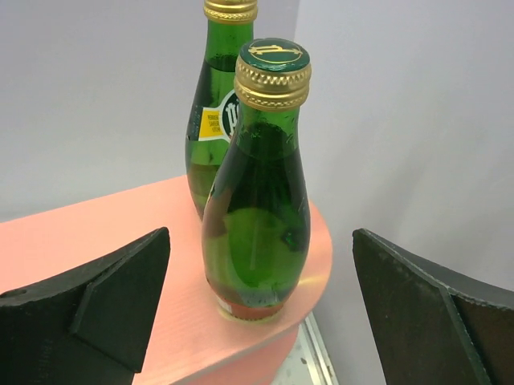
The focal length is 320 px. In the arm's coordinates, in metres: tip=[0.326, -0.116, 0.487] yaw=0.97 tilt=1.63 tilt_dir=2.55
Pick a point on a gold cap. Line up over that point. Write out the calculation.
Gold cap: pixel (274, 70)
Spot straight below the gripper: (258, 254)
Error right in the picture ≈ 0.000 m
Error up in the picture ≈ 0.011 m
Picture right, in the arm's axes = (cos(yaw), sin(yaw)) = (cos(0.97), sin(0.97)) = (0.565, 0.825)
Picture up, in the arm's axes = (-sin(yaw), cos(yaw)) = (-0.825, 0.565)
Move = error right * picture right + error up * picture up = 0.000 * (0.565, 0.825) + 0.011 * (-0.825, 0.565) = (-0.009, 0.006) m
New position = tip + move = (0.326, -0.116) + (-0.009, 0.006) = (0.317, -0.110) m
Distance to move = sqrt((-0.009)^2 + 0.006^2) = 0.011 m
Lined up already (within 0.02 m)? 0.011 < 0.02, so yes
